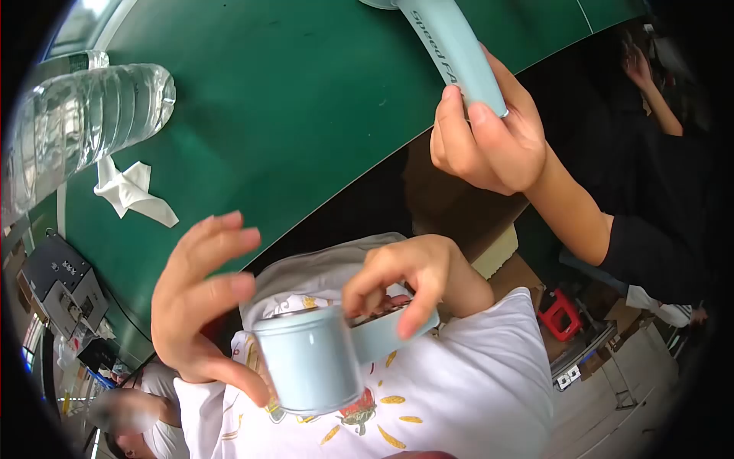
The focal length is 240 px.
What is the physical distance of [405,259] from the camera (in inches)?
7.07

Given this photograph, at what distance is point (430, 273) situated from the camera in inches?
7.15

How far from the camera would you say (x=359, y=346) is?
13.4cm

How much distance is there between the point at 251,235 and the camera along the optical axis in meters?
0.115

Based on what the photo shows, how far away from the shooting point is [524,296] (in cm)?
26.3

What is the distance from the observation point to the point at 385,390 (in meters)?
0.165

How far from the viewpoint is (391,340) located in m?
0.152

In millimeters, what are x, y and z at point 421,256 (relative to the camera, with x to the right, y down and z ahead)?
(49, 28, 186)

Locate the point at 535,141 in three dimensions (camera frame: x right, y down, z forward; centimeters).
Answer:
(11.8, -5.5, 12.0)

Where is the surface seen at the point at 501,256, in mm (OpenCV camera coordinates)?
(634, 155, 919)

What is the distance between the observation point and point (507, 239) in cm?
88.2

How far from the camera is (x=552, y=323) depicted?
5.425 feet
